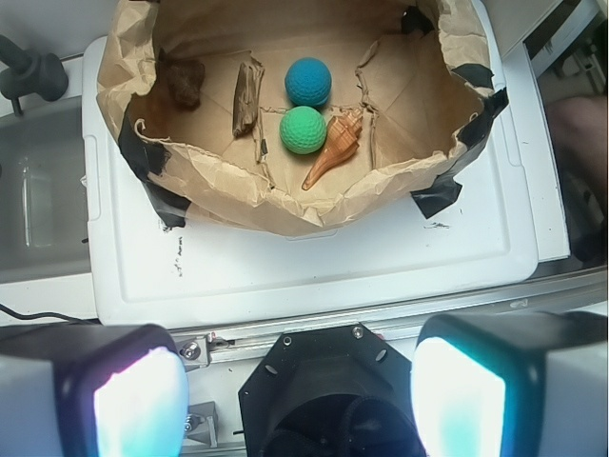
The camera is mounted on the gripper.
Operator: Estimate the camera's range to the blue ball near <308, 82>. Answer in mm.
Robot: 259 millimetres
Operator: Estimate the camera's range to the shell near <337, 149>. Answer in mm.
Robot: 267 millimetres
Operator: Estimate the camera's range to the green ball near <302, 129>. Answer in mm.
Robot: 255 millimetres
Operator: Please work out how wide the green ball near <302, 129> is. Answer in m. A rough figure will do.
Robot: 0.04 metres
